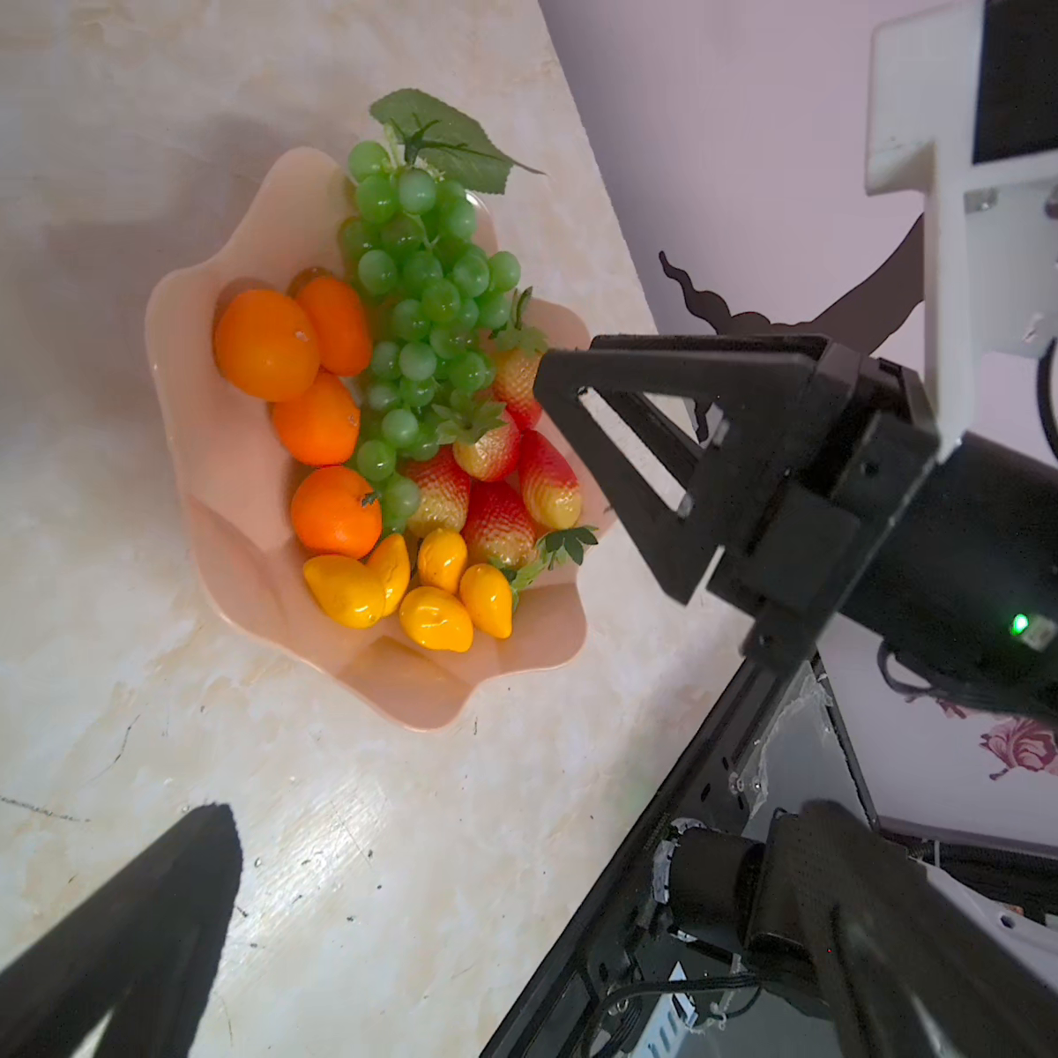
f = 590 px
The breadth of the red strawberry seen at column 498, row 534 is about 3.8 centimetres.
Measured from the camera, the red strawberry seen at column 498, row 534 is 31.5 centimetres away.
